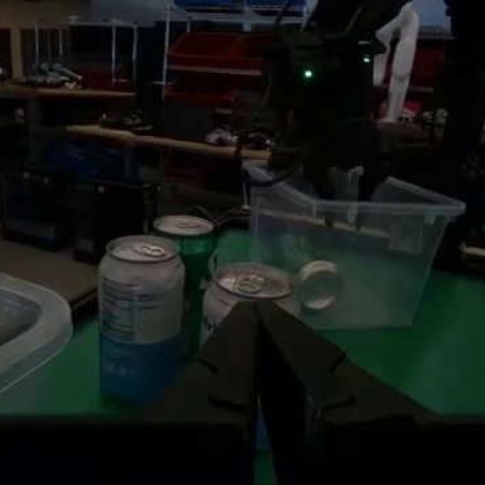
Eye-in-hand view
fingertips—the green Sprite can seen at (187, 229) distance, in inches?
My estimate: 11 in.
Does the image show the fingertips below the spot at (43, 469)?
No.
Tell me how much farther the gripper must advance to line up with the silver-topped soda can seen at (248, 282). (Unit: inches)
6 in forward.
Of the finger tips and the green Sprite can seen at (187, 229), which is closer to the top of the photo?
The green Sprite can seen at (187, 229) is nearer the top of the photo than the finger tips.
